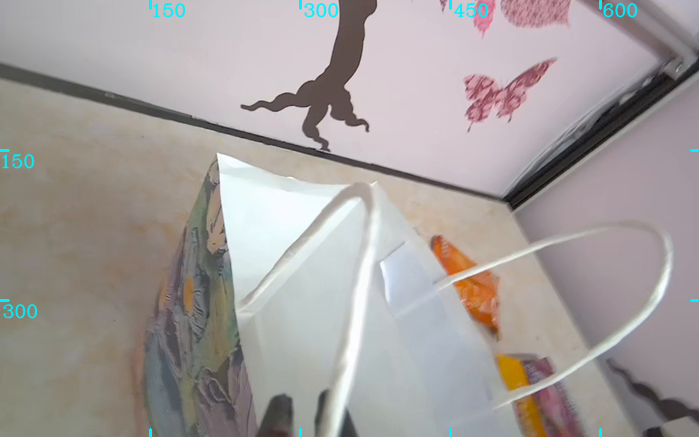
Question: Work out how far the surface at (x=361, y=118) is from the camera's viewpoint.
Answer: Approx. 28.1 in.

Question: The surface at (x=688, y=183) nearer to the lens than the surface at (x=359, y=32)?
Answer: No.

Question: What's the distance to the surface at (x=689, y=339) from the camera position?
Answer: Approx. 30.0 in.

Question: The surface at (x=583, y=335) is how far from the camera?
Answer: Approx. 34.3 in.

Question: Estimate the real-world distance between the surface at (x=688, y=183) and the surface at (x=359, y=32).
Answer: Approx. 26.2 in.

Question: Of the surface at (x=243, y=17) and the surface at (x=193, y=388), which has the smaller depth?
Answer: The surface at (x=193, y=388).

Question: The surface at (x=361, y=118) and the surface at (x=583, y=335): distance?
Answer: Approx. 24.7 in.

